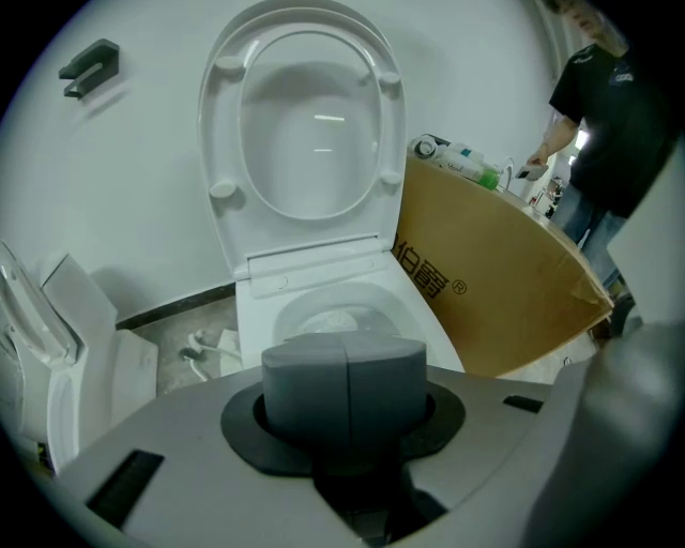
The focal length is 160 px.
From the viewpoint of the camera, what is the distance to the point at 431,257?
0.351m

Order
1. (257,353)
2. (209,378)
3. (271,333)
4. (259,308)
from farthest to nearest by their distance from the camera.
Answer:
(209,378) > (259,308) > (271,333) > (257,353)

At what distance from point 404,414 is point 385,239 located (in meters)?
0.381

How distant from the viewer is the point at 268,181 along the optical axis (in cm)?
24.8

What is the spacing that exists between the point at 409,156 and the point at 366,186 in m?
0.162

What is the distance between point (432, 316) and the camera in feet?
0.980

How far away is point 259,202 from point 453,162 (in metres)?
0.455

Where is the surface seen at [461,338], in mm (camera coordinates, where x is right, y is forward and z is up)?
(288, 324, -152)

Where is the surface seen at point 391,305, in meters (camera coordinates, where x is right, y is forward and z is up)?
(0.108, 0.345, -0.066)

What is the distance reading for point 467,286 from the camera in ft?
0.945

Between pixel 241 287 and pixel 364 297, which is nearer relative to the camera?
pixel 241 287

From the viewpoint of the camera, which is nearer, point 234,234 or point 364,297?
point 234,234

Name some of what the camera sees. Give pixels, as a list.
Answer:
- bowl (343, 316)
- person (610, 117)

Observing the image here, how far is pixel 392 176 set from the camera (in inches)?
11.24

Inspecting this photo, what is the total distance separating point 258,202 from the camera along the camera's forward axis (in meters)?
0.236

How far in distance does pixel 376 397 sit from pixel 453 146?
567 mm

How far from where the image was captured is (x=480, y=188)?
0.216 metres

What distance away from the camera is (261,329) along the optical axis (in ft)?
0.826
